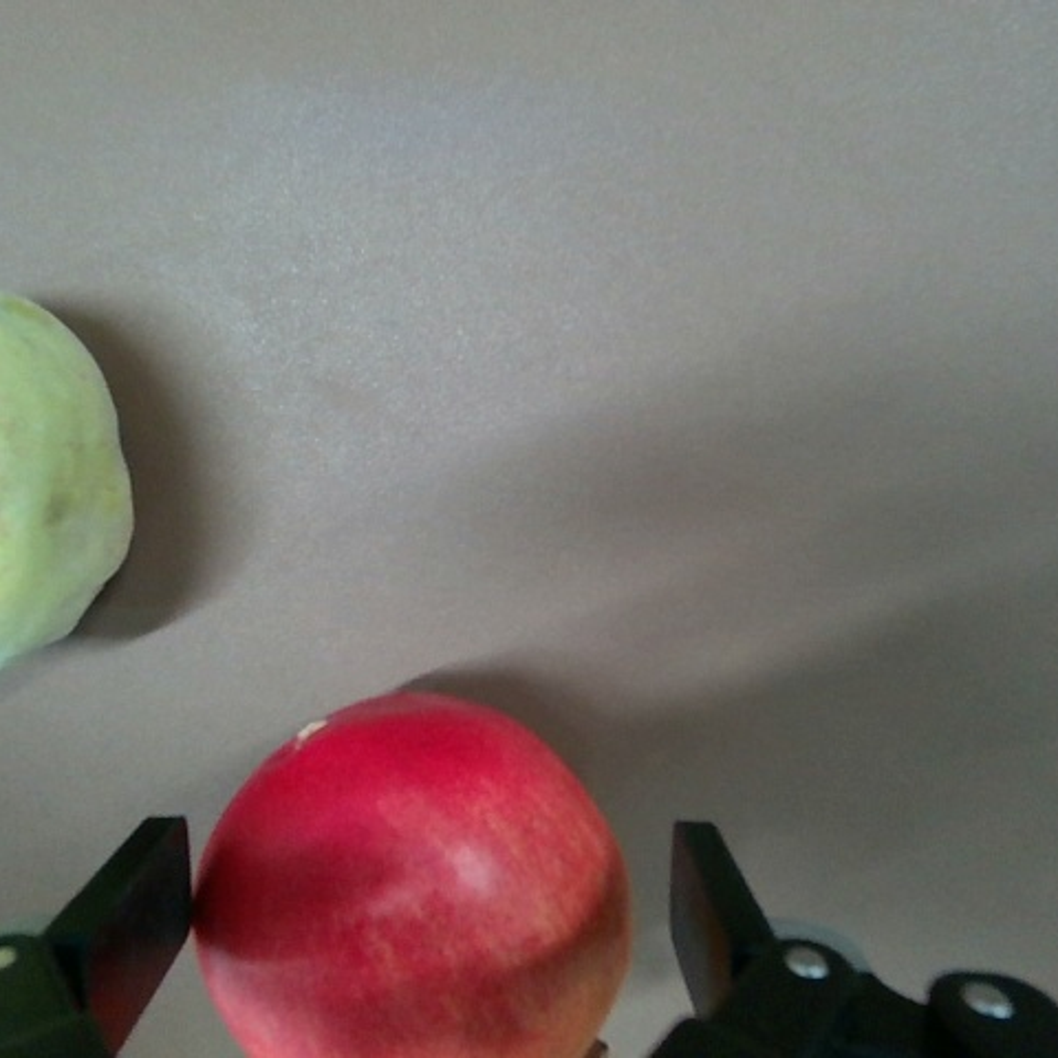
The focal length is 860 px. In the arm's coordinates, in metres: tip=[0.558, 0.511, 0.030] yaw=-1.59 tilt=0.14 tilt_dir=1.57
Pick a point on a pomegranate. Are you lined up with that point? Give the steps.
Pomegranate: at (411, 876)
Going straight down, the gripper lands at: (441, 842)
Gap right in the picture ≈ 0.002 m
Gap up in the picture ≈ 0.011 m (measured in the arm's xy plane; from this camera angle, the point appears below the landing spot)
Picture right, in the arm's axes = (cos(yaw), sin(yaw)) = (cos(-1.59), sin(-1.59)) = (-0.019, -1.000)
Picture up, in the arm's axes = (-sin(yaw), cos(yaw)) = (1.000, -0.019)
Move = gap right × picture right + gap up × picture up = 0.002 × (-0.019, -1.000) + 0.011 × (1.000, -0.019) = (0.011, -0.002) m
New position = tip + move = (0.558, 0.511) + (0.011, -0.002) = (0.569, 0.509) m
Distance to move = √(0.011² + (-0.002)²) = 0.011 m
Lined up (within 0.02 m)? 0.011 < 0.02, so yes
